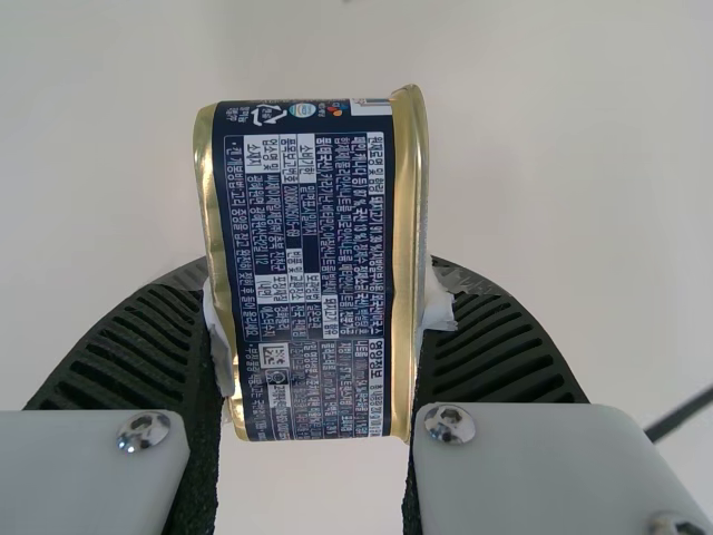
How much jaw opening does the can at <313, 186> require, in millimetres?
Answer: 45 mm
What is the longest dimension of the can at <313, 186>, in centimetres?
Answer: 7.6 cm
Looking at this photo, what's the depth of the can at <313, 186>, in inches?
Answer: 3.4 in
